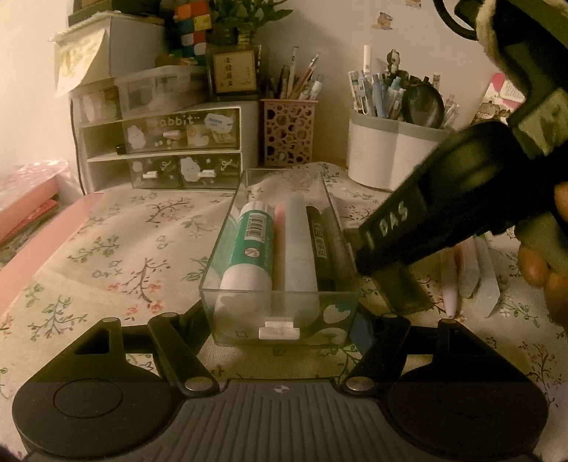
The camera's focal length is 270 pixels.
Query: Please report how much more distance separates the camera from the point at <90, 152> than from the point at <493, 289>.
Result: approximately 140 millimeters
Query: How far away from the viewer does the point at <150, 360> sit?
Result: approximately 117 millimeters
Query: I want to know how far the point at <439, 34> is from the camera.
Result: approximately 292 millimeters
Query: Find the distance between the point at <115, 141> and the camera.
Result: approximately 297 millimeters
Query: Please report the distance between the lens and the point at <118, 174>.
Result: approximately 325 millimeters
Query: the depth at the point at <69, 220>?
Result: approximately 240 millimeters
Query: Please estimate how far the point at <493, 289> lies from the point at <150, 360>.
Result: approximately 210 millimeters
